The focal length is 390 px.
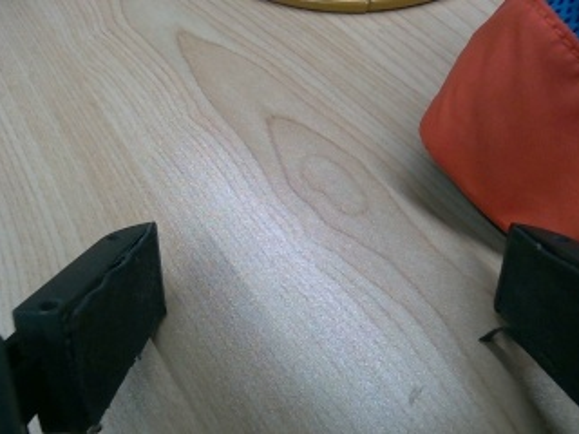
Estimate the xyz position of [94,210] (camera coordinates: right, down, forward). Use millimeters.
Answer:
(-56, -2, 113)

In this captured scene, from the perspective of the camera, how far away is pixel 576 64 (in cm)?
8.0

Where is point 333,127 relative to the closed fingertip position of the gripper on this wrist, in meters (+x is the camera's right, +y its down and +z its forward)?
(0.004, -0.035, 0.014)

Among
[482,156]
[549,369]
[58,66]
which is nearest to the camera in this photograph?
[549,369]

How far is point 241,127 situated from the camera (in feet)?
0.415

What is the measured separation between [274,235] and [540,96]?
71mm

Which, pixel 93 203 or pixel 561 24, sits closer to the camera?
pixel 561 24

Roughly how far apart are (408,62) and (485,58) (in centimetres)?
5.4

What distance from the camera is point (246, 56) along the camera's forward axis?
0.143 m

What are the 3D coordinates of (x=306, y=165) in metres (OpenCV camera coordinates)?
(0.005, -0.016, 0.119)

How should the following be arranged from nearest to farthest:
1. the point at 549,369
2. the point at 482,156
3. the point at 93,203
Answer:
the point at 549,369 < the point at 482,156 < the point at 93,203

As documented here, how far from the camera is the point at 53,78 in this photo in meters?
0.139

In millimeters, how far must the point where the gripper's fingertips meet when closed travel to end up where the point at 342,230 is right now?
7

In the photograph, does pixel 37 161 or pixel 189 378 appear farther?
pixel 37 161

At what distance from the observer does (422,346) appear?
9.3cm

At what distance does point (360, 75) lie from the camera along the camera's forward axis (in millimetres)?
137

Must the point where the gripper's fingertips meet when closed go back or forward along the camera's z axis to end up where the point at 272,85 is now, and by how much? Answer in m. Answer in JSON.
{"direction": "forward", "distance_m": 0.023}

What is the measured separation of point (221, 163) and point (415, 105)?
2.62 inches

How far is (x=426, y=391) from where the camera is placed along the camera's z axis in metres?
0.088

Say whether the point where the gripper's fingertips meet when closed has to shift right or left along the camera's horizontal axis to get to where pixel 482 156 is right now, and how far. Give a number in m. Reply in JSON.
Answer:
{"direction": "right", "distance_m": 0.036}

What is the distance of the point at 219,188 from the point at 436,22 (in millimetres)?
109

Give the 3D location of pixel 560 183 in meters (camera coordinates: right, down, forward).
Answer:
(0.062, -0.008, 0.089)

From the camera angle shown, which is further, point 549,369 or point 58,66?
point 58,66

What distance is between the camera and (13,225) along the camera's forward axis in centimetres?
11.1

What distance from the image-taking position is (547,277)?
71 millimetres

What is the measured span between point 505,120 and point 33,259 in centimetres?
12.4

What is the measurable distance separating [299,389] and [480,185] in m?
0.065
